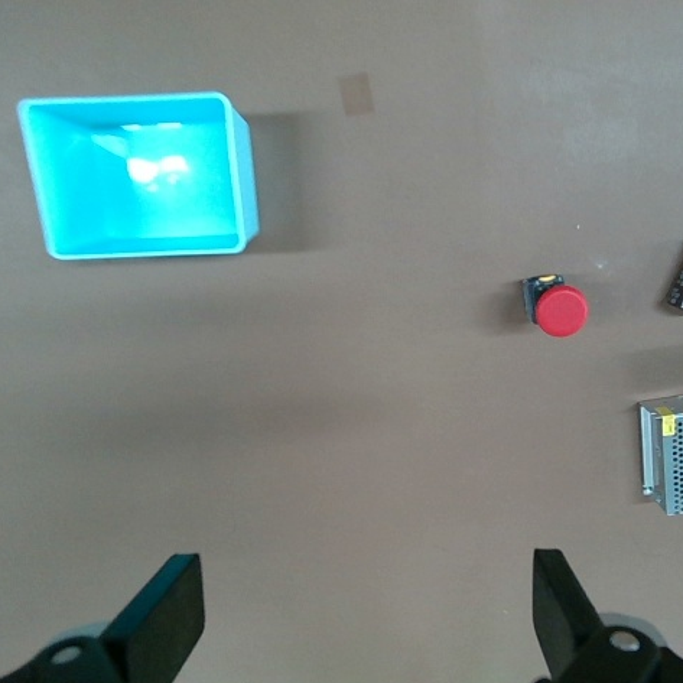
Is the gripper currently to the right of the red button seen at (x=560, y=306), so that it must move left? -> no
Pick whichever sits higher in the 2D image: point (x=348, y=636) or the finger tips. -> the finger tips
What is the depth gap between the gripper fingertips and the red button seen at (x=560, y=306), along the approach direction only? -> approximately 259 mm
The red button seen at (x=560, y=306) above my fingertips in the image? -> yes
